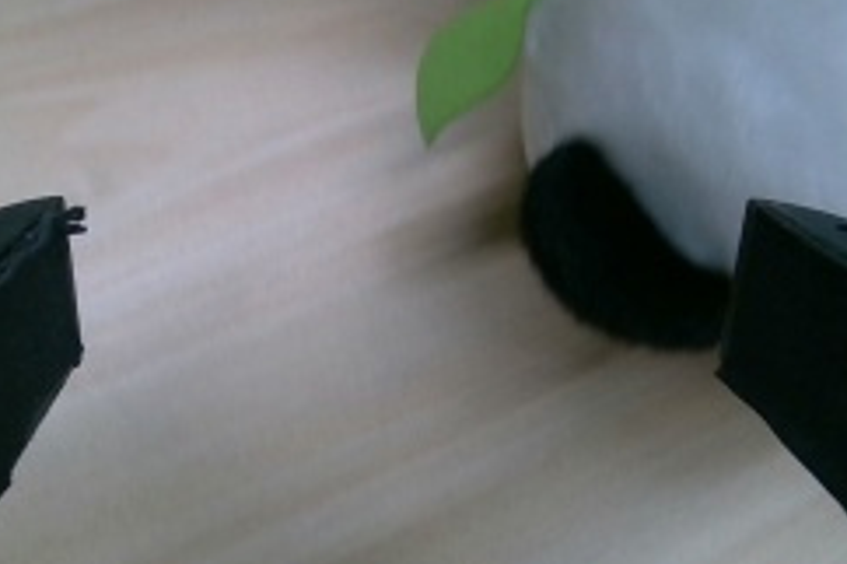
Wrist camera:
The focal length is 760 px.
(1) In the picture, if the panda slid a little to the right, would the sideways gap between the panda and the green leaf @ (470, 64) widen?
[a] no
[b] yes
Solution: [b] yes
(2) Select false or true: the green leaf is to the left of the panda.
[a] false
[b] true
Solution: [b] true
